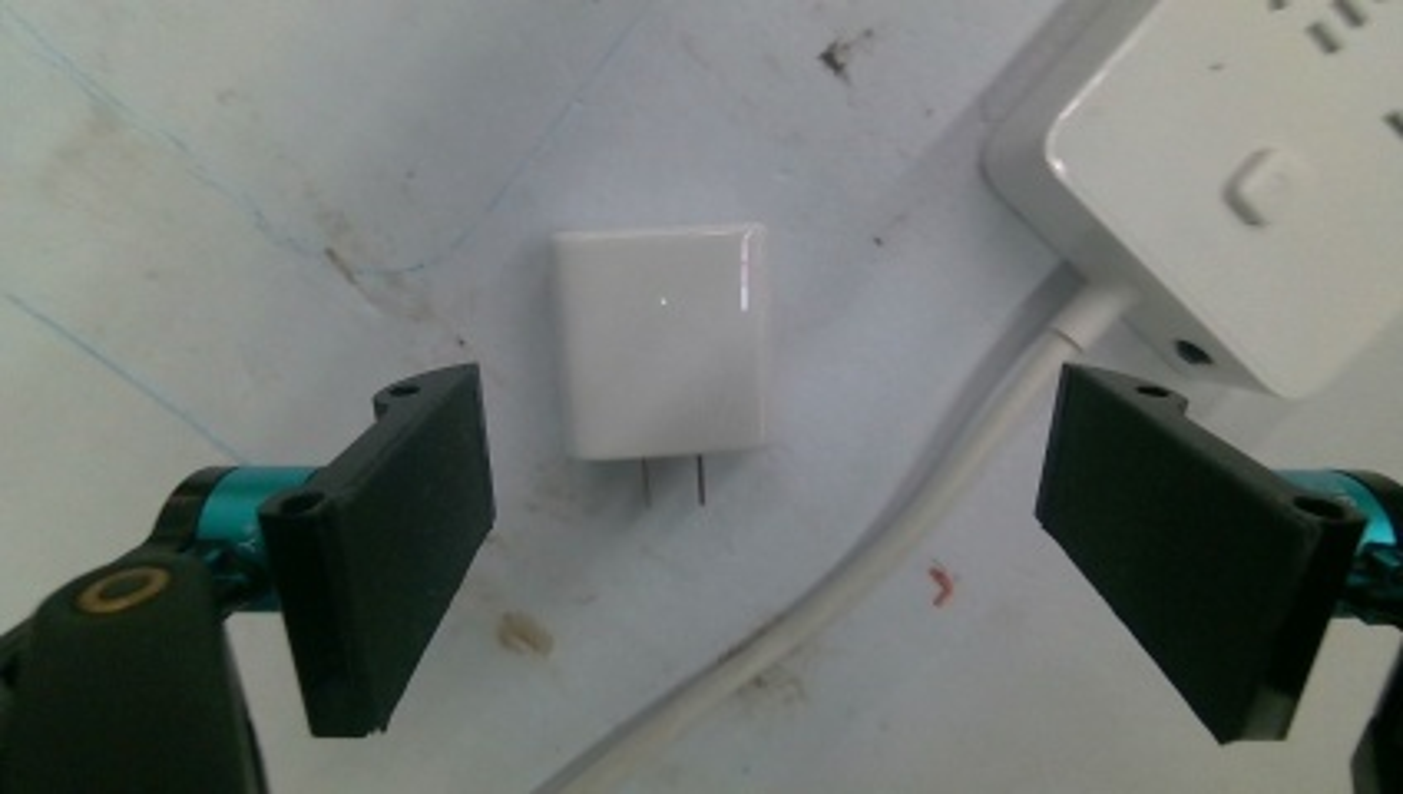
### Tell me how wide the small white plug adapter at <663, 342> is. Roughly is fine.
4 cm

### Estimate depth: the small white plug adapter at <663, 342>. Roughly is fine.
15 cm

